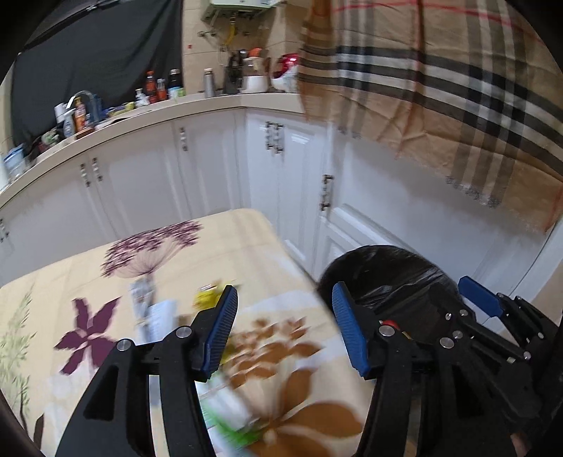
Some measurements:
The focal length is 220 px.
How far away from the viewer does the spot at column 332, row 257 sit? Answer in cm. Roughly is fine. 72cm.
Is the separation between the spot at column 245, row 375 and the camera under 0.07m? No.
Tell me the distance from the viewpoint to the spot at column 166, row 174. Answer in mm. 886mm.
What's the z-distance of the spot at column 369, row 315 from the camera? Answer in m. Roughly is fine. 0.09m.
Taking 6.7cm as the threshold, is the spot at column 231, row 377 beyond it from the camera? Yes.
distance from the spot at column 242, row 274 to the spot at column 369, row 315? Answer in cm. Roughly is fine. 17cm.
